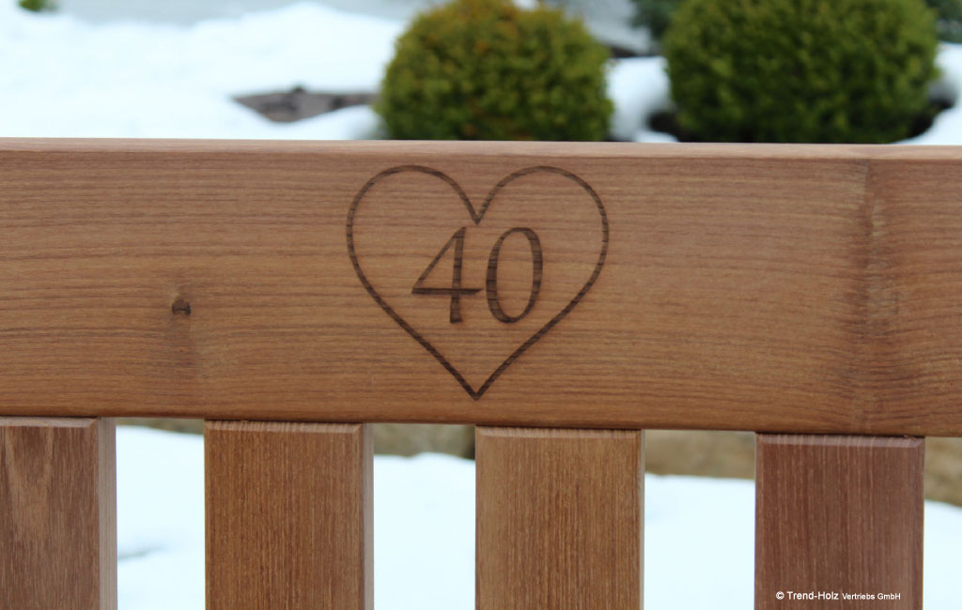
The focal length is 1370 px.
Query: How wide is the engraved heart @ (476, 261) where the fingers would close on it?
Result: I'd estimate 99 mm.
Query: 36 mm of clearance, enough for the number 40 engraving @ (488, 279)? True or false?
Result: False.
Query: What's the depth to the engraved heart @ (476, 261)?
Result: Maybe 535 mm.
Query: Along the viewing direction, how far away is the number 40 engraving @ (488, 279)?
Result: Looks like 535 mm.
